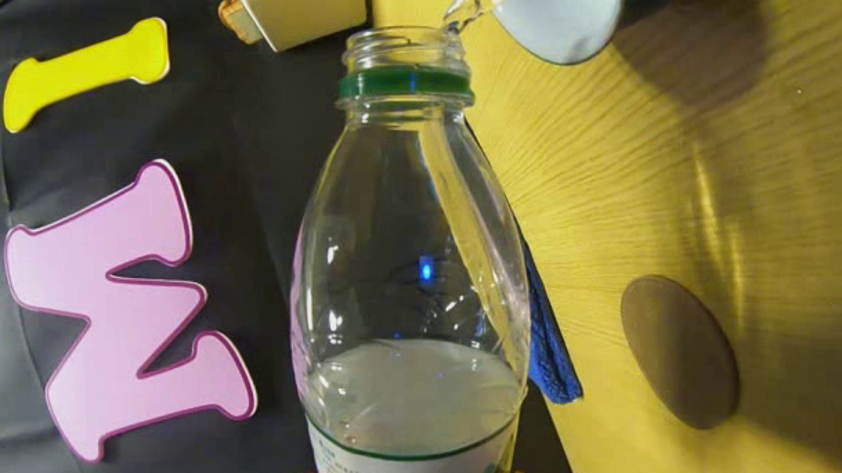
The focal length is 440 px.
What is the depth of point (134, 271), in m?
0.456
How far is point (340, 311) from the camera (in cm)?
9.2
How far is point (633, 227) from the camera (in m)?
0.193
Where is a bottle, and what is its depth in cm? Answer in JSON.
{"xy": [411, 307], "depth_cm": 8.9}
